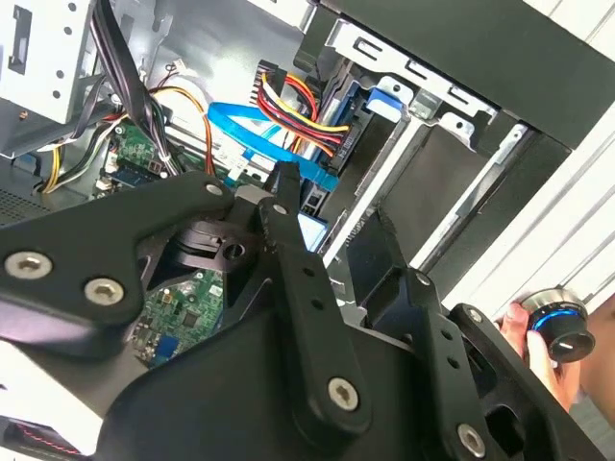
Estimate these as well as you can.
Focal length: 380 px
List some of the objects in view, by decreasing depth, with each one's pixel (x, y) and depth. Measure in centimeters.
green circuit board: [174, 319], 43.3 cm
black cable bundle: [84, 161], 34.4 cm
green circuit board: [135, 147], 33.9 cm
blue flat cable: [273, 130], 27.9 cm
black cable bundle: [90, 102], 24.9 cm
black cable bundle: [115, 57], 20.0 cm

